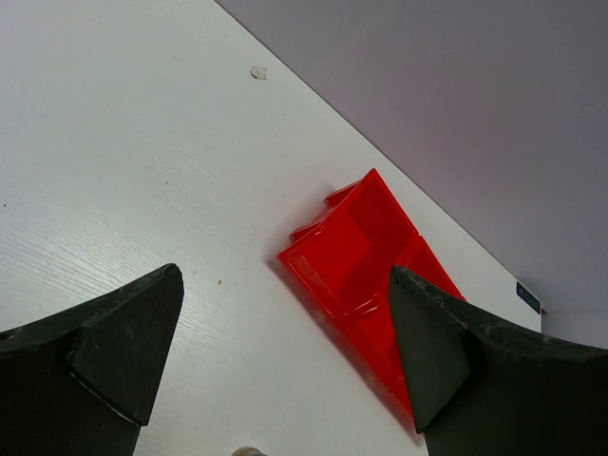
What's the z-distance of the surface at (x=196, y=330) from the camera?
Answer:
It's about 40.2 cm away.
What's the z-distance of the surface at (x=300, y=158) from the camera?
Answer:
It's about 54.8 cm away.
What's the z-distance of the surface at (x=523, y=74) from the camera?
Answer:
It's about 47.2 cm away.
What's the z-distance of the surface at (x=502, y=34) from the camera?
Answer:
It's about 44.3 cm away.
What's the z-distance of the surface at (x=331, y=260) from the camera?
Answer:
It's about 52.8 cm away.
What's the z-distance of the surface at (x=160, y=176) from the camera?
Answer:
It's about 41.9 cm away.
